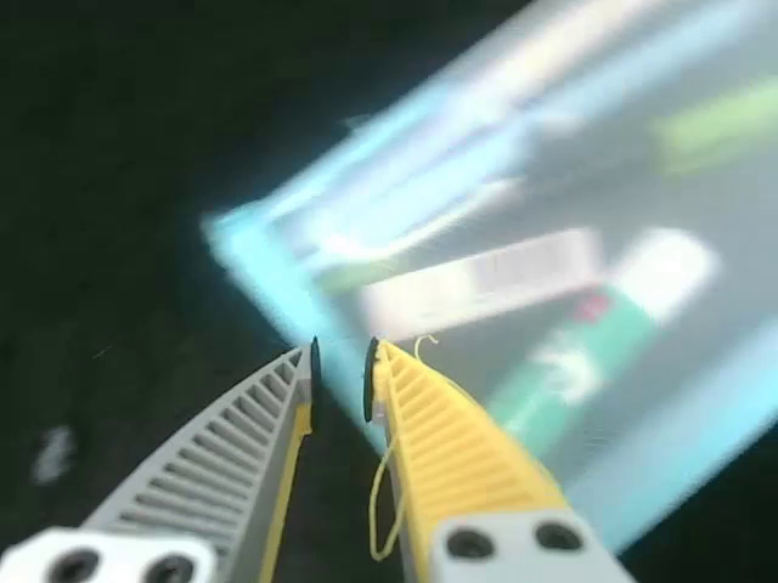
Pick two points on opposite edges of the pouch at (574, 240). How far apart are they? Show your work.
Physical size: about 13.9 cm
Opposite edges: (451, 62), (727, 462)
Apparent size = sqrt((727 - 451)^2 + (462 - 62)^2) = 486 px
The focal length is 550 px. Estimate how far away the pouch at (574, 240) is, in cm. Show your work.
Depth = focal length * physical size / apparent size = 550 * 13.9 / 486 = 15.7 cm
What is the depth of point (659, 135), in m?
0.159
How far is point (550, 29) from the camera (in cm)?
15.7
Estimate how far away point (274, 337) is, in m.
0.153
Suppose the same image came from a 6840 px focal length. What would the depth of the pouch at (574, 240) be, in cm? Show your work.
Depth = focal length * physical size / apparent size = 6840 * 13.9 / 486 = 195.6 cm
